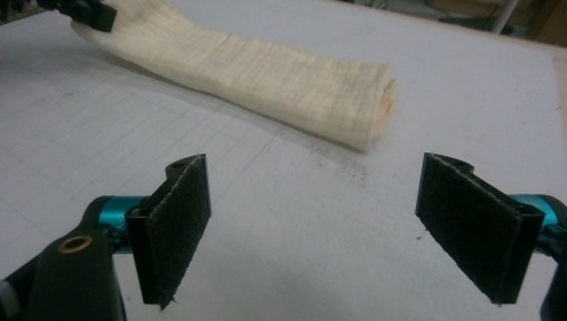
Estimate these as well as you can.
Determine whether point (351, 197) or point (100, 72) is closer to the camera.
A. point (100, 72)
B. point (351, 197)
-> B.
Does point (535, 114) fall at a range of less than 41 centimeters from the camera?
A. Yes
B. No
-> A.
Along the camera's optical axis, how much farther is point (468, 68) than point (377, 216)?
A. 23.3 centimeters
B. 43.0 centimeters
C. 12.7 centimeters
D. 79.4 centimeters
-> C.
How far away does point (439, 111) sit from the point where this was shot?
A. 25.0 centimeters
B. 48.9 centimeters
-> A.
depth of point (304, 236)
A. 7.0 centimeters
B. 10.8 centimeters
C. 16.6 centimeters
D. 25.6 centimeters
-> C.
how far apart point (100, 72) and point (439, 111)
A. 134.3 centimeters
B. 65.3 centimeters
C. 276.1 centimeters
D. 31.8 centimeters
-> D.
